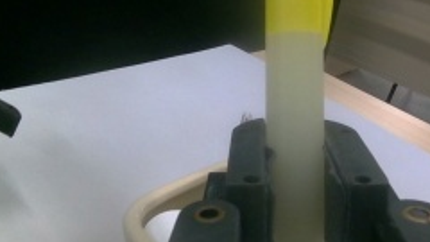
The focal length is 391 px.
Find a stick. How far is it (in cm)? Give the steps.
Pixel: (296, 76)
Edges: (266, 128), (324, 128)
Apparent span = 324 − 266 = 58 px
Physical span ≈ 1.3 cm
Depth = focal length × physical span / apparent span = 391 × 1.3 / 58 = 8.8 cm
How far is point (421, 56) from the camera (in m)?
1.551
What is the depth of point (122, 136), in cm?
39.9
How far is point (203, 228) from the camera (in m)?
0.065
